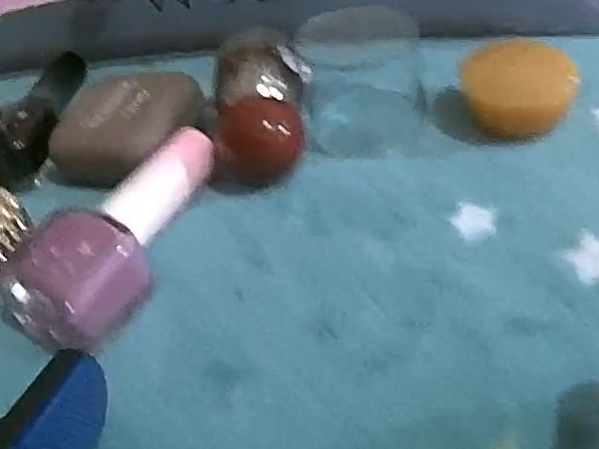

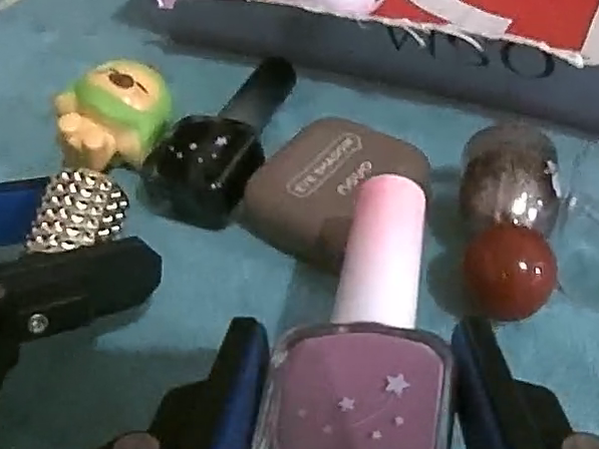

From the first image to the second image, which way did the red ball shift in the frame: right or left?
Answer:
Right.
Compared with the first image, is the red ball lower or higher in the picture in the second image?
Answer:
Lower.
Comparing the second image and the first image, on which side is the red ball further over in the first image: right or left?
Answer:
Left.
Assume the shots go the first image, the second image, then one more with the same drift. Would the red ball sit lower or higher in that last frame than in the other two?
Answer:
Lower.
